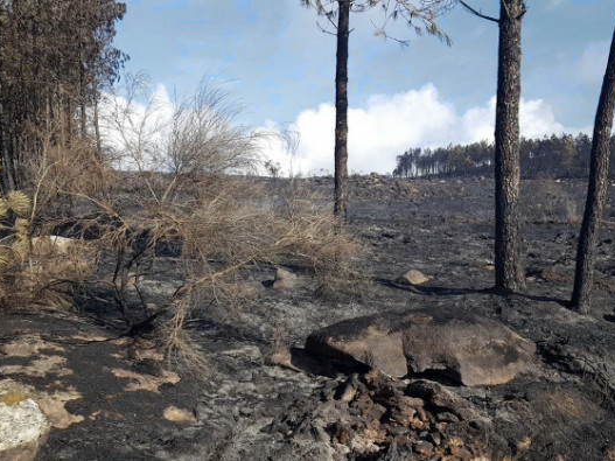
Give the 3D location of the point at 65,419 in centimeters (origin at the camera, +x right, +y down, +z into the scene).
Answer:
(-170, 133, 431)

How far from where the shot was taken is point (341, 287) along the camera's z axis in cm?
851

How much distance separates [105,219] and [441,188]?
92.7 feet

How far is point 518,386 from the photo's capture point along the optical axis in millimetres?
5895

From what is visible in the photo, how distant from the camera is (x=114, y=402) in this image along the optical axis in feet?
15.4

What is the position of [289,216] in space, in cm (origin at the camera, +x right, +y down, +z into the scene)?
(-20, -16, 698)

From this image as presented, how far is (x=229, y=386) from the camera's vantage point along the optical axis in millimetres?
5500

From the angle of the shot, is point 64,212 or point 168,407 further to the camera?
point 64,212

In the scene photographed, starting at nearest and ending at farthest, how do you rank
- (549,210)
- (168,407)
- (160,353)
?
(168,407) → (160,353) → (549,210)

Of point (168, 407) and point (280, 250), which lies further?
point (280, 250)

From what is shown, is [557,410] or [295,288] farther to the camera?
[295,288]

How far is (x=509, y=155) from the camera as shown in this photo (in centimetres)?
889

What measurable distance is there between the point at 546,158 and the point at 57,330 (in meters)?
52.7

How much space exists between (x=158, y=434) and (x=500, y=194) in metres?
6.36

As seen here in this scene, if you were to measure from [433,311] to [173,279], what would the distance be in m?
4.09

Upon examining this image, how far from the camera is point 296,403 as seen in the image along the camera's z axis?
207 inches

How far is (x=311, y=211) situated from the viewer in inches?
290

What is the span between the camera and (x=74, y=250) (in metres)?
6.59

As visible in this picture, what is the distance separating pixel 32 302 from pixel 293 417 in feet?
10.9

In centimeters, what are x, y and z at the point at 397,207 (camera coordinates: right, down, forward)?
(392, -102, 2627)

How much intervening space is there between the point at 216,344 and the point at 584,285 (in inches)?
198

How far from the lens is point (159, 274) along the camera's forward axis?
30.1 feet

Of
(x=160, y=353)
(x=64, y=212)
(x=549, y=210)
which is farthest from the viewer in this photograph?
(x=549, y=210)
